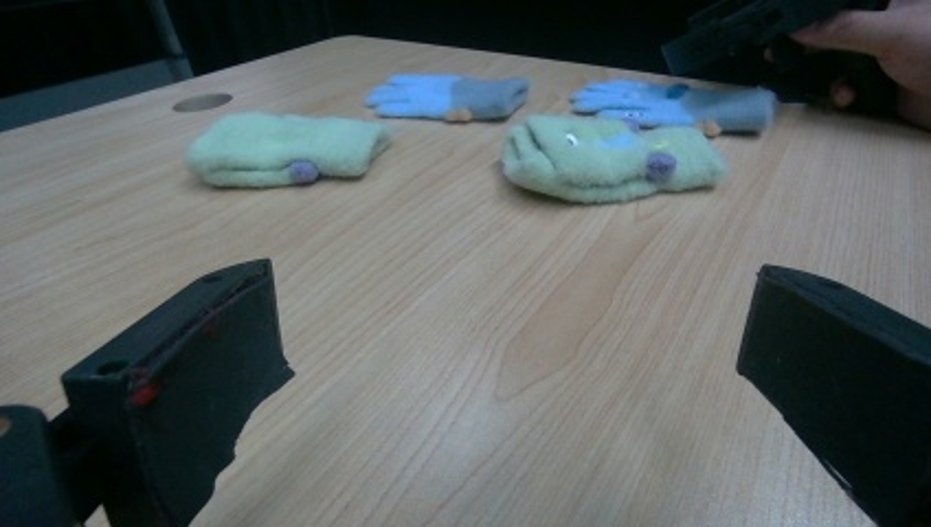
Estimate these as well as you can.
What is the real-world size of the fuzzy green glove at (580, 159) at its longest? (Unit: mm)
117
